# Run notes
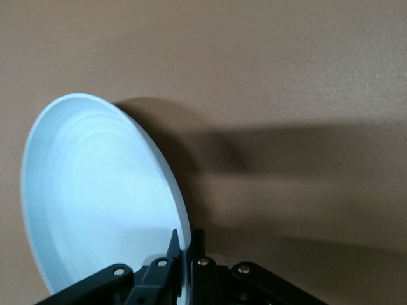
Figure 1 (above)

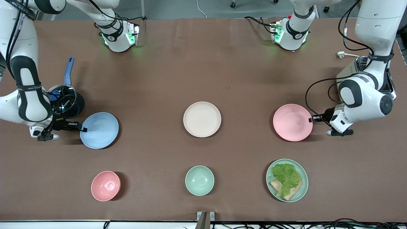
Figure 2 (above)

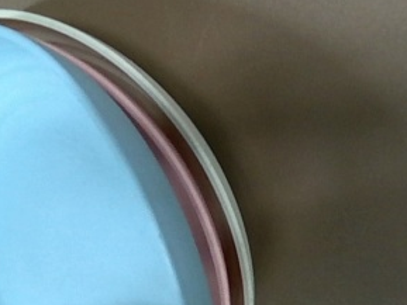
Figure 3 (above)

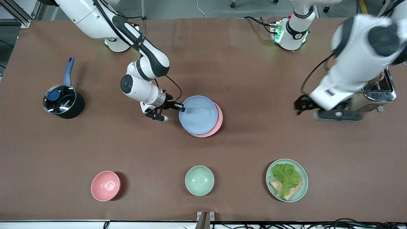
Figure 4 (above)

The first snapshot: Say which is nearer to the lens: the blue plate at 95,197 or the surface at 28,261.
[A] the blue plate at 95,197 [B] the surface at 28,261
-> [A] the blue plate at 95,197
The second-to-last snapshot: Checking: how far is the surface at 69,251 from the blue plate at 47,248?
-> 0.5 in
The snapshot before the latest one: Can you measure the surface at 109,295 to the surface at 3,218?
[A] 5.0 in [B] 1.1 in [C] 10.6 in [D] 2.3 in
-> [D] 2.3 in
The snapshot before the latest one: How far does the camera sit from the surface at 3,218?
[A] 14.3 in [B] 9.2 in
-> [B] 9.2 in
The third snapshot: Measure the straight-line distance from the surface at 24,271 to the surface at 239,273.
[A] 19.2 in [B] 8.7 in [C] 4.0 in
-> [C] 4.0 in
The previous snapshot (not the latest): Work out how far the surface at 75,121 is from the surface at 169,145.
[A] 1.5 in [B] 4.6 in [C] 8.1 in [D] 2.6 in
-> [A] 1.5 in
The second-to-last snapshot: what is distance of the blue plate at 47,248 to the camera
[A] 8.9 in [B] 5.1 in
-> [A] 8.9 in
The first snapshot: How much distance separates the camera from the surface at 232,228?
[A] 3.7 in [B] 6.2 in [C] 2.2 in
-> [B] 6.2 in
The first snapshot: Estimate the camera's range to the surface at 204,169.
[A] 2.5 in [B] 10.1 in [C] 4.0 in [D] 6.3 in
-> [D] 6.3 in
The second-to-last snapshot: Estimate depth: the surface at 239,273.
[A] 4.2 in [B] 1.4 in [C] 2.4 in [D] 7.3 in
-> [D] 7.3 in
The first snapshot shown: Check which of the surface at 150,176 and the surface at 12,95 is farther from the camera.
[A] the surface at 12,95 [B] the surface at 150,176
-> [A] the surface at 12,95
